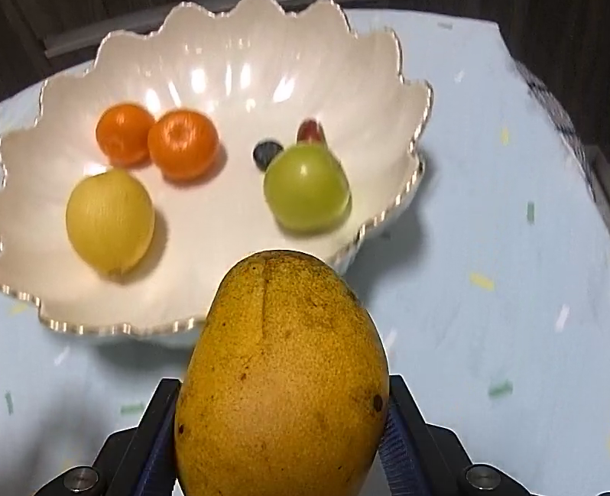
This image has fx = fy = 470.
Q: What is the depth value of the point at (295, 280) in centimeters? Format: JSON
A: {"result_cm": 10.9}
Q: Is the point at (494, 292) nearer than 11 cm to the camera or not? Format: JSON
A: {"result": false}
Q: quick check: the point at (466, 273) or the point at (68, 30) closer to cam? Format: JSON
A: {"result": "point at (466, 273)"}
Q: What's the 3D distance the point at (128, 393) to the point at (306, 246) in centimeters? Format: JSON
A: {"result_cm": 12.8}
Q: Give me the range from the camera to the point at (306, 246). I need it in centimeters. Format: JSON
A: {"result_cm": 26.4}
